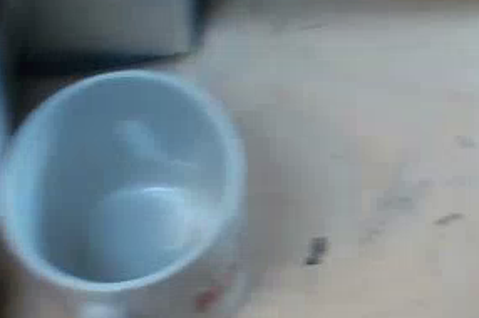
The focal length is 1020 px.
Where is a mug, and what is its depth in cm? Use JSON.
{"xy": [119, 191], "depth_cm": 42.8}
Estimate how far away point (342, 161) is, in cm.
44.6
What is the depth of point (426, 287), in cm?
42.1
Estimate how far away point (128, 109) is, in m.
0.374
